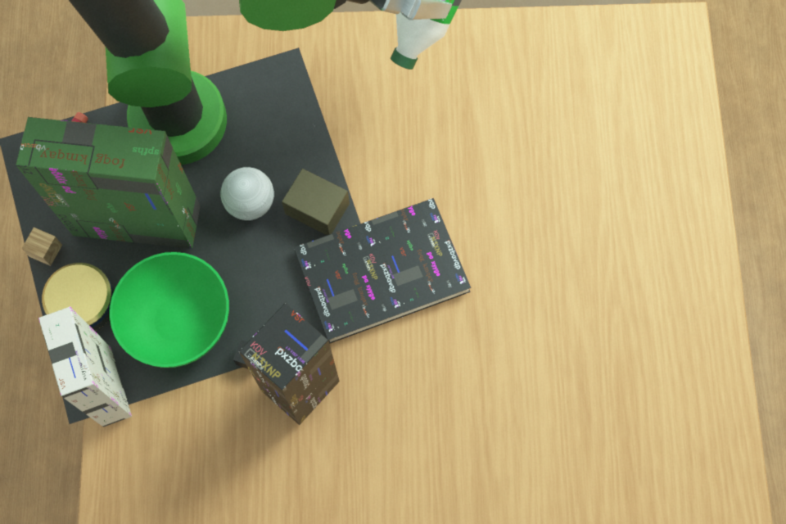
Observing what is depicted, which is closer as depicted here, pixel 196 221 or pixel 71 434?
pixel 196 221

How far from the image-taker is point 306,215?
4.715 feet

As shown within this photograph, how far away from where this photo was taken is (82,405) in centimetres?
128.4

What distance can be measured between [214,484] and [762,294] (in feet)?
4.245

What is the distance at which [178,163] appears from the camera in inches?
53.12

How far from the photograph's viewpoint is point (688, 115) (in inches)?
59.68

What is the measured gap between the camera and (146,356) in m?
1.395

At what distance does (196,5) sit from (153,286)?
0.687 m

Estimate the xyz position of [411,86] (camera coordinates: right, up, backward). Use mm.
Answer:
(25, 234, -1536)

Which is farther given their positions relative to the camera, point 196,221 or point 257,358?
point 196,221

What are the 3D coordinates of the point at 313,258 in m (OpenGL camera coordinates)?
(-0.099, 0.005, -1.441)

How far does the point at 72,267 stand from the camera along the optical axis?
1424mm

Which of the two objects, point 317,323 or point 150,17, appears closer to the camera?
point 150,17

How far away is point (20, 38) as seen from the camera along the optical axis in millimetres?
2452

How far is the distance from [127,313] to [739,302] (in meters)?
0.759

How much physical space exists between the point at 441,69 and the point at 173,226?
16.68 inches

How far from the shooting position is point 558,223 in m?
1.470

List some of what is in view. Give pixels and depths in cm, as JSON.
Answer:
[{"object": "book", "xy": [381, 270], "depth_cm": 143.4}]
